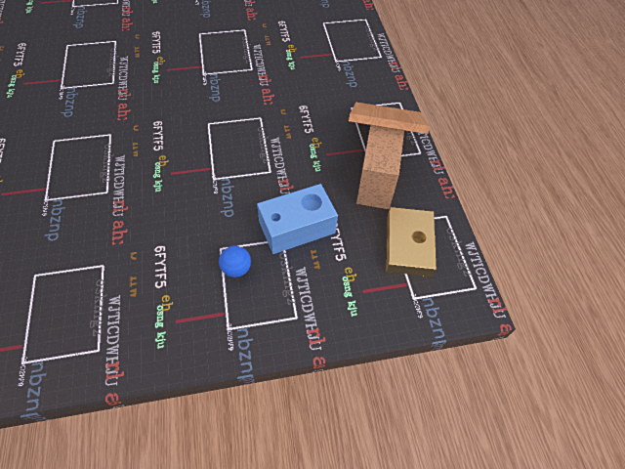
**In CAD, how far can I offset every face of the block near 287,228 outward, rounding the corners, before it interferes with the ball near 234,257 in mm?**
28

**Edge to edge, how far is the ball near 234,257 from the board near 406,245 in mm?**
155

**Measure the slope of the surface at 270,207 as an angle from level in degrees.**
0

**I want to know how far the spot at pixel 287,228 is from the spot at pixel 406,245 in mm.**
139

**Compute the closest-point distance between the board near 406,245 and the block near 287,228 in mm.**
62

